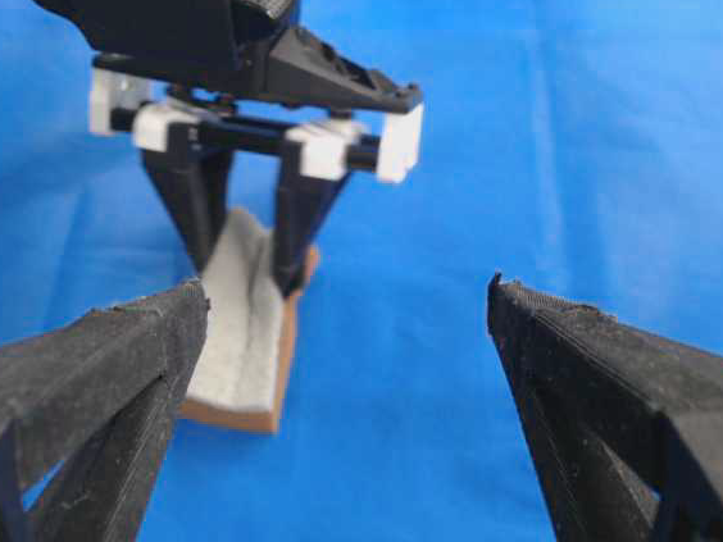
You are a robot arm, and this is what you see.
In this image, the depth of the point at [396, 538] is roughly 13.9 inches.
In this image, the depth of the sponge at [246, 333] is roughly 14.7 inches.
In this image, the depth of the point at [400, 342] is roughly 15.7 inches.
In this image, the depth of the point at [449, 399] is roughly 15.1 inches.
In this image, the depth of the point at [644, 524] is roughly 4.8 inches.
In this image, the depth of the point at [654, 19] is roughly 20.1 inches.
